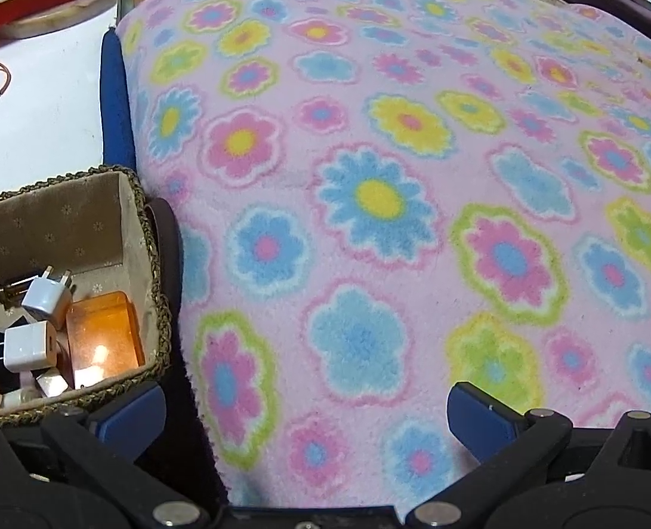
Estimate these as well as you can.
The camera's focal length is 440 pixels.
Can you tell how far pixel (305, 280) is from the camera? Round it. roughly 22cm
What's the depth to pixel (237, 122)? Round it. roughly 29cm
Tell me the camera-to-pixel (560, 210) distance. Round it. roughly 26cm
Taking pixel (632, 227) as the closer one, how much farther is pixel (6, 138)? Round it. roughly 13cm
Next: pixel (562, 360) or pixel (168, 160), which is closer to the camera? pixel (562, 360)
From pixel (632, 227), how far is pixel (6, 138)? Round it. roughly 60cm
